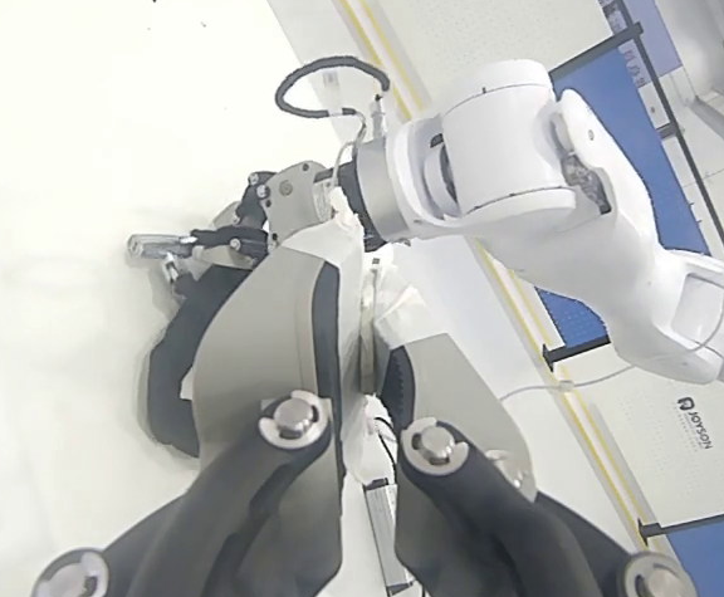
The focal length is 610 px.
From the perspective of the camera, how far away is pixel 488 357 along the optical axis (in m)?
2.963

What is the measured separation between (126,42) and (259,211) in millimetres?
225

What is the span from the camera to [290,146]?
725mm

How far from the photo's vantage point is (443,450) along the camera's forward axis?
8.9 cm

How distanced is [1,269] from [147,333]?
0.358 feet

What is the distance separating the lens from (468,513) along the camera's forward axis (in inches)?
3.21

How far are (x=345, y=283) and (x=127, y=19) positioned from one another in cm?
53.2

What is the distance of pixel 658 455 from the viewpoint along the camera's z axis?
385.2 centimetres

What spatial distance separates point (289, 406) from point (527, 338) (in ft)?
11.989

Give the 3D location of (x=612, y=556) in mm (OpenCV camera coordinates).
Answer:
(33, 33, 77)

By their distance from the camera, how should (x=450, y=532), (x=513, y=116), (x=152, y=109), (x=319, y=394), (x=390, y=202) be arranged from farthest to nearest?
(x=152, y=109), (x=390, y=202), (x=513, y=116), (x=319, y=394), (x=450, y=532)

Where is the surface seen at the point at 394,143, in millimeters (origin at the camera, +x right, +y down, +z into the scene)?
(21, -101, 393)

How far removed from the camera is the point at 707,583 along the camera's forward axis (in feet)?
12.684

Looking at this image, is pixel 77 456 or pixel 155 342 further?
pixel 155 342

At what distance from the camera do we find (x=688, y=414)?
3636 mm

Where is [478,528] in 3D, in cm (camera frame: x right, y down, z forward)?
(1.6, 3.1, 8.0)

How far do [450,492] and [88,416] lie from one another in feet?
1.142

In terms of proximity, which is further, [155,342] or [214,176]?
[214,176]

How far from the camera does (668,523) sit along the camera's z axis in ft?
13.286

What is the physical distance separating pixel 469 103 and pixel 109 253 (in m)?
0.273

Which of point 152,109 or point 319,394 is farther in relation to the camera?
point 152,109

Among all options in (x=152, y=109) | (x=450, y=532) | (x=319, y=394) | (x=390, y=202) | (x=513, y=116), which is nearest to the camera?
(x=450, y=532)

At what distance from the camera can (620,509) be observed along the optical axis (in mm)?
4115
